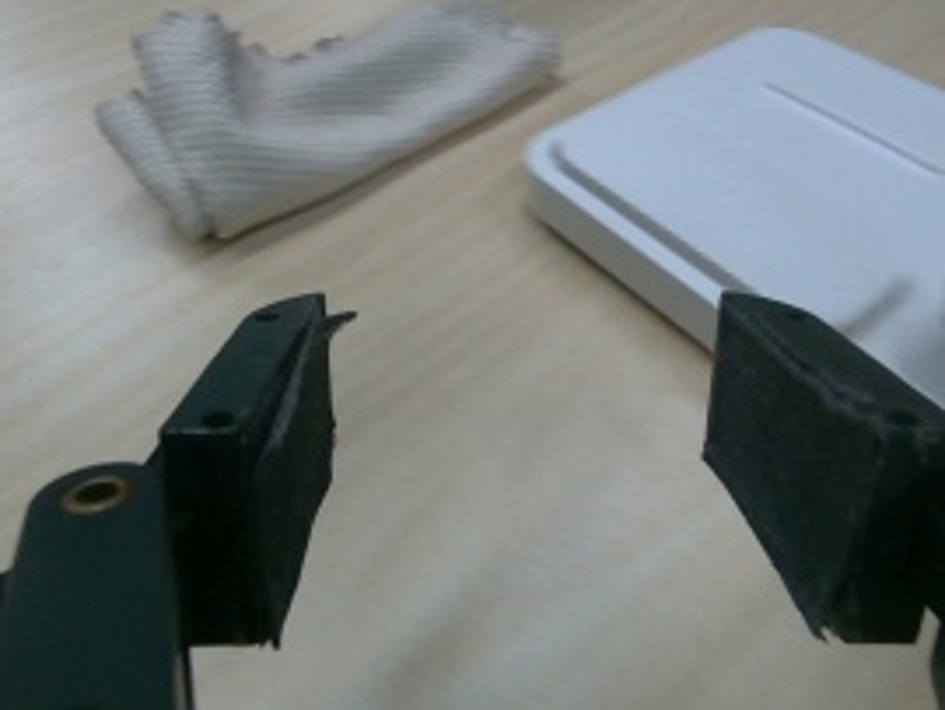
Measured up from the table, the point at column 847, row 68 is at 1.6 centimeters.
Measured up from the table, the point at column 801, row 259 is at 2.4 centimeters.
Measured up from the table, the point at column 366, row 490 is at 0.0 centimeters.
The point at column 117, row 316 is 0.0 centimeters above the table.
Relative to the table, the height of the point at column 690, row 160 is 2.5 centimeters.
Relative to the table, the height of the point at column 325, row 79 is 2.1 centimeters.
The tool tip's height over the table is 5.8 centimeters.
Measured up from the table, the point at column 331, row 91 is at 1.8 centimeters.
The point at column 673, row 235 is 2.3 centimeters above the table.
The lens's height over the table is 14.8 centimeters.
